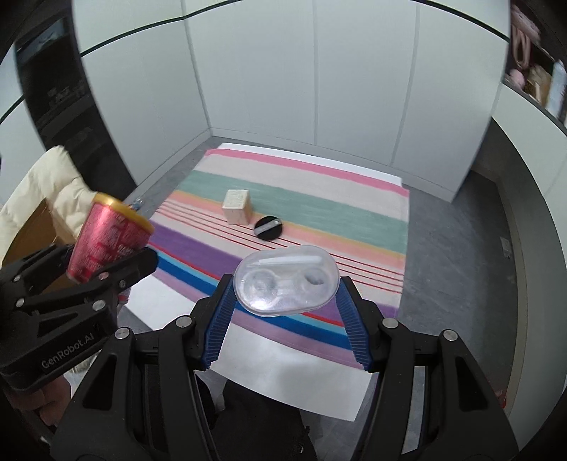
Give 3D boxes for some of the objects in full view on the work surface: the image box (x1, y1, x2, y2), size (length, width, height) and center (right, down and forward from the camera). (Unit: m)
1. white wooden block: [222, 190, 252, 225]; [0.048, 0.044, 0.052]; [-0.089, -0.041, 0.428] m

